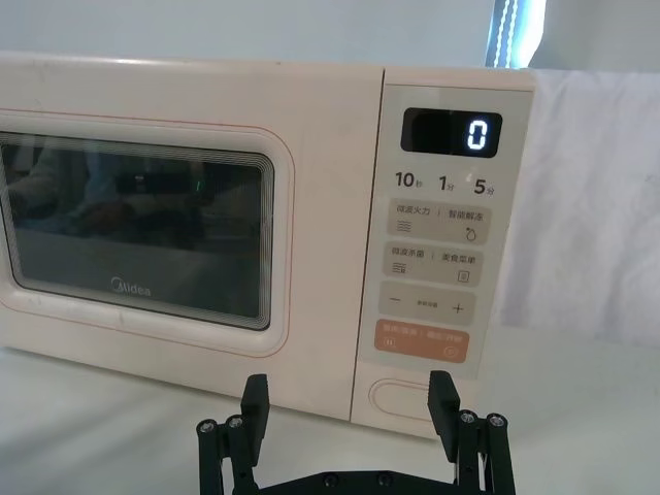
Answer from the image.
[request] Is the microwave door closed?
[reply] Yes, it's closed.
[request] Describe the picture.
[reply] A pale Midea microwave with a lit display and a column of buttons sits on a white surface, with a black two-fingered gripper in front of it.
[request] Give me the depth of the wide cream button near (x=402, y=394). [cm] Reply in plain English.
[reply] Maybe 27.8 cm.
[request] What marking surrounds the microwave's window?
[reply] A thin reddish line with rounded corners runs around it.
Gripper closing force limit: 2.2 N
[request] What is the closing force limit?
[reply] 2.2 N
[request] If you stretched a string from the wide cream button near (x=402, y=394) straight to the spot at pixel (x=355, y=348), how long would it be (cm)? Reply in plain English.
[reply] roughly 4.6 cm
